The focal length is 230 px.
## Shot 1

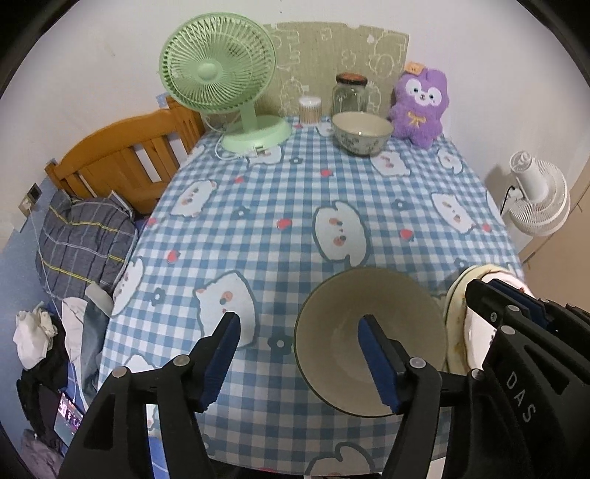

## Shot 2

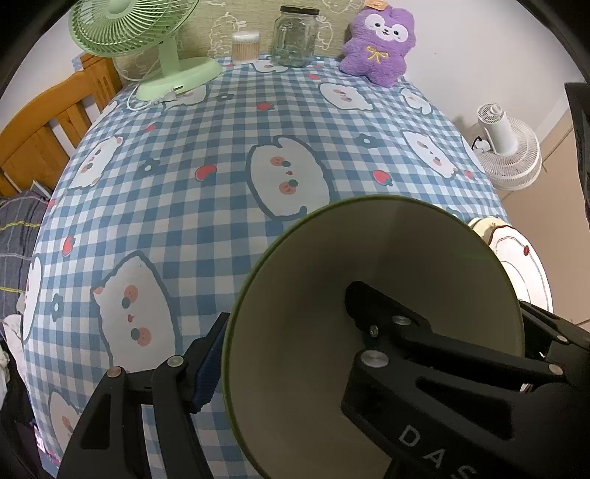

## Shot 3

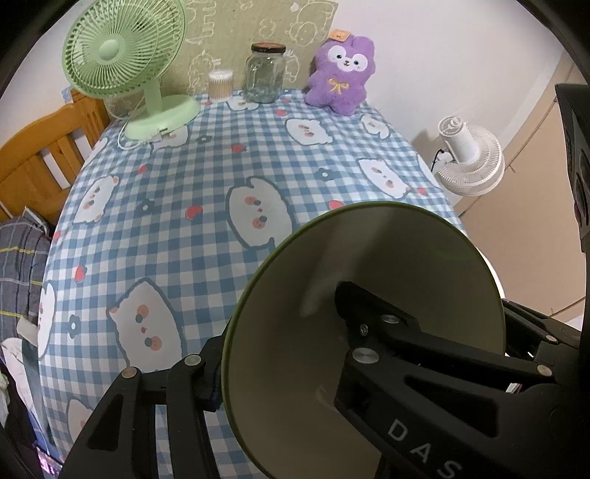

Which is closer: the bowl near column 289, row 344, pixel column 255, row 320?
The nearer one is pixel column 255, row 320.
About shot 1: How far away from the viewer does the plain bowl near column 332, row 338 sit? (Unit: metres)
It's 0.181m away.
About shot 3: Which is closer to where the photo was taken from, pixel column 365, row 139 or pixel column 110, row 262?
Pixel column 110, row 262 is closest.
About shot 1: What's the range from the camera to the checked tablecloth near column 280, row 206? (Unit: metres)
Looks like 0.354m.
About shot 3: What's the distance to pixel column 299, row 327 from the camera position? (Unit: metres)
About 0.116m from the camera.
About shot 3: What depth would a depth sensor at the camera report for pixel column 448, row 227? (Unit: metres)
The depth is 0.087m.
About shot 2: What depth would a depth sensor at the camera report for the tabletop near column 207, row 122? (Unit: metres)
About 0.233m.
